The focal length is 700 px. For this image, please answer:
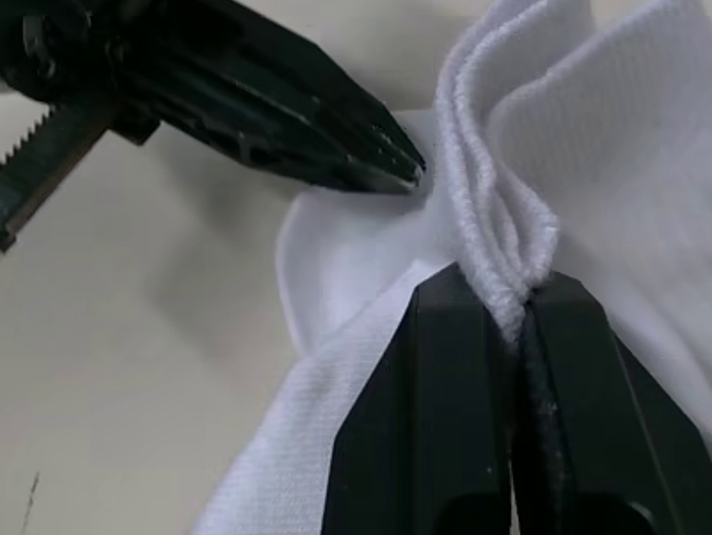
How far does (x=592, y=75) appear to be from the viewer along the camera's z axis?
10.0 cm

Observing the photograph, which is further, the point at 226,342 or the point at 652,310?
the point at 226,342

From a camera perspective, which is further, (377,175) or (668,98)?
(377,175)

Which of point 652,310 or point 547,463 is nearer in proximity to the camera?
point 547,463

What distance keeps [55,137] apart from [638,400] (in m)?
0.156

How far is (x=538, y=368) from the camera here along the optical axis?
0.069m

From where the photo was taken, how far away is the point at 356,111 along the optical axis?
0.520ft

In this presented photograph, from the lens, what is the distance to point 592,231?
0.359ft

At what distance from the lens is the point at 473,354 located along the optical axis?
0.070 metres

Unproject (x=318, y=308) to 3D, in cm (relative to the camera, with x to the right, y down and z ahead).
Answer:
(-0.9, 1.0, 18.0)

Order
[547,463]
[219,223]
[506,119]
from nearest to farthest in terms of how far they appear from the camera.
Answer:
[547,463] < [506,119] < [219,223]

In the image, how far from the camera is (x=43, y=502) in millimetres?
197

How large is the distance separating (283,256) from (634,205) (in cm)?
10.6

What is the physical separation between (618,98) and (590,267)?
0.027m

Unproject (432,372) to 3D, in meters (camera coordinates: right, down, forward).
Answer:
(0.008, 0.010, 0.069)

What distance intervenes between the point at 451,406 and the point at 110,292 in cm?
18.0

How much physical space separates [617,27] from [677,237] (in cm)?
3.6

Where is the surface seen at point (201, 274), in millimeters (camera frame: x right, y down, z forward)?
(-45, 2, 211)

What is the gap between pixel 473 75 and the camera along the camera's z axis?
3.67 inches

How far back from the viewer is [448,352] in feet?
0.231

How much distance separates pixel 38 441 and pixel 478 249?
171 mm

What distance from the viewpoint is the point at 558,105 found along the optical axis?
0.332ft

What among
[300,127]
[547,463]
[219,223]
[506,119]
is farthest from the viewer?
[219,223]
